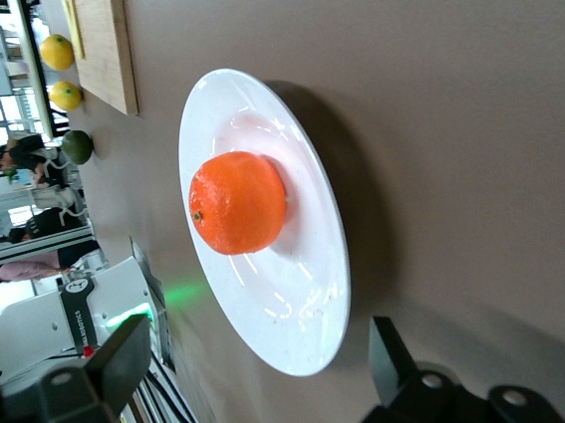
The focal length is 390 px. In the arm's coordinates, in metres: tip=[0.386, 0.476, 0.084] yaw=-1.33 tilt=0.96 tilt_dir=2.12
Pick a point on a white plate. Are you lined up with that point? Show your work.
White plate: at (282, 294)
Where the gripper would land if it went straight down: (351, 280)
Gap right in the image ≈ -0.082 m
Gap up in the image ≈ -0.064 m
Image right, in the arm's axes = (cos(yaw), sin(yaw)) = (cos(-1.33), sin(-1.33)) = (0.238, -0.971)
Image up, in the arm's axes = (-sin(yaw), cos(yaw)) = (0.971, 0.238)
Move = gap right · image right + gap up · image up = -0.082 · (0.238, -0.971) + (-0.064) · (0.971, 0.238) = (-0.082, 0.064) m
New position = tip + move = (0.386, 0.476) + (-0.082, 0.064) = (0.304, 0.540) m
Distance to move = √((-0.082)² + 0.064²) = 0.104 m
Lined up (within 0.02 m)? 0.104 ≥ 0.02, so no
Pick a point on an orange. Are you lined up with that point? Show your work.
Orange: at (236, 193)
Where the gripper would land if it went straight down: (351, 280)
Gap right in the image ≈ -0.082 m
Gap up in the image ≈ 0.025 m
Image right, in the arm's axes = (cos(yaw), sin(yaw)) = (cos(-1.33), sin(-1.33)) = (0.238, -0.971)
Image up, in the arm's axes = (-sin(yaw), cos(yaw)) = (0.971, 0.238)
Move = gap right · image right + gap up · image up = -0.082 · (0.238, -0.971) + 0.025 · (0.971, 0.238) = (0.005, 0.086) m
New position = tip + move = (0.386, 0.476) + (0.005, 0.086) = (0.391, 0.562) m
Distance to move = √(0.005² + 0.086²) = 0.086 m
Lined up (within 0.02 m)? 0.086 ≥ 0.02, so no
